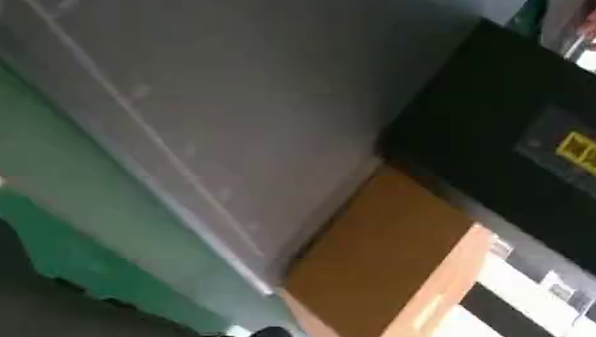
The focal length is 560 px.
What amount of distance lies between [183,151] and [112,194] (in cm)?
5.7

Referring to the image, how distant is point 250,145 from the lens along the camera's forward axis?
344mm

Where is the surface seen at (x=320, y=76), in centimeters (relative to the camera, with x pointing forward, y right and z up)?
(35.8, 1.5, 5.7)

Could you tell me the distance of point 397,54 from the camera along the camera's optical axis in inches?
16.30

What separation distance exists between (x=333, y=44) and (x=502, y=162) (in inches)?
6.68

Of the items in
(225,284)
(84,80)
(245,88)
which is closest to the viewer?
(84,80)

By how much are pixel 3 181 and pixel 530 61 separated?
38.6cm

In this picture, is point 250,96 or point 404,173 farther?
point 404,173

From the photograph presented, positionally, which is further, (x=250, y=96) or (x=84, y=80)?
(x=250, y=96)

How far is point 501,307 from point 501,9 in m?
2.693

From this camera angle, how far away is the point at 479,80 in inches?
18.08

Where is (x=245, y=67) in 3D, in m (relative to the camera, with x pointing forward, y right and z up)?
(0.306, -0.027, 0.052)

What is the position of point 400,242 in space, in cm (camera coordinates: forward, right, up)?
(47.6, 9.0, -6.4)

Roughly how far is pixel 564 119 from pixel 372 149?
0.506 ft

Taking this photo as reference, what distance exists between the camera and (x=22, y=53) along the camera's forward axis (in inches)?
8.67

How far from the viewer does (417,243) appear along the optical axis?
1.556 ft

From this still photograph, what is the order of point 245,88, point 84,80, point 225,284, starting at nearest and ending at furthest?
point 84,80 → point 245,88 → point 225,284

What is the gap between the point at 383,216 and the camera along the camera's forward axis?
0.483 meters

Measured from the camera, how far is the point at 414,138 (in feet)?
1.493

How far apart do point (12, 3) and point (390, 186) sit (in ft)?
1.116

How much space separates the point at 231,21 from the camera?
282 mm

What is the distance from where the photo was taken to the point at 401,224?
0.479 m
